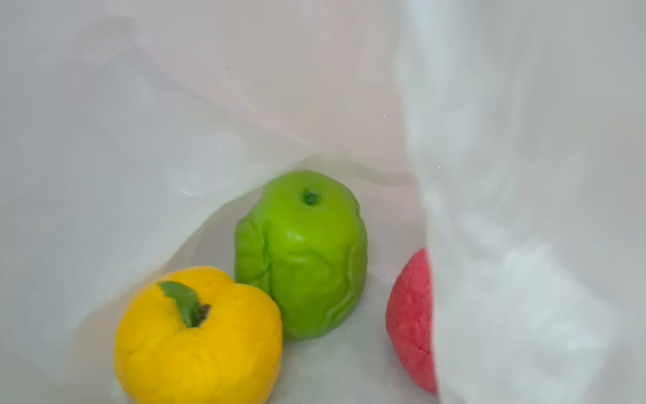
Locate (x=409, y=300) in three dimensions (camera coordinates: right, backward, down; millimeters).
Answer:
(42, -209, 44)

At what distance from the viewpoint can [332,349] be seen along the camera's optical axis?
24.5 centimetres

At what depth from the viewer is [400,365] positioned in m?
0.233

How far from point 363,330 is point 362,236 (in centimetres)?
5.2

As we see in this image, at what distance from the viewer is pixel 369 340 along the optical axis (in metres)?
0.248

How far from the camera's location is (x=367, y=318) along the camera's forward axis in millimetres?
259

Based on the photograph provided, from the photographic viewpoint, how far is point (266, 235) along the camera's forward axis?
0.234 m

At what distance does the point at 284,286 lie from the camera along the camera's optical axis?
22.9cm

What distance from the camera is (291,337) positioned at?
0.814 ft

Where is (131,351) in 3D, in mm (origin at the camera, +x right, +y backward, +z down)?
(-76, -192, 58)

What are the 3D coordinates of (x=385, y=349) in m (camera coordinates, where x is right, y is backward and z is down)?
(0.036, -0.242, 0.077)

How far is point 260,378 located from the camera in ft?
0.632

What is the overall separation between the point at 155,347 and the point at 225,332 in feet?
0.090

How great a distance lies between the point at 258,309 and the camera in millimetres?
202
